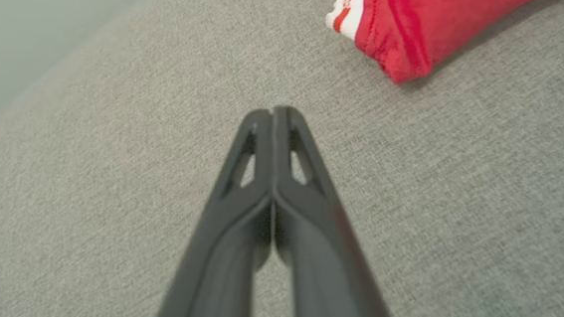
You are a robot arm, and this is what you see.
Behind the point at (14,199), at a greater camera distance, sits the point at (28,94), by 12.9 cm.
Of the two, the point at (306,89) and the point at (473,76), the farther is the point at (306,89).
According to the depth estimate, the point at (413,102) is 20.2 cm from the camera.
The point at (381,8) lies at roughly 20.0 cm from the camera.
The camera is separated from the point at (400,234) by 18.3 cm.
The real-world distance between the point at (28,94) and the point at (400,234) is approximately 42.0 cm.
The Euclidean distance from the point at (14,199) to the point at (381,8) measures 28.3 cm.
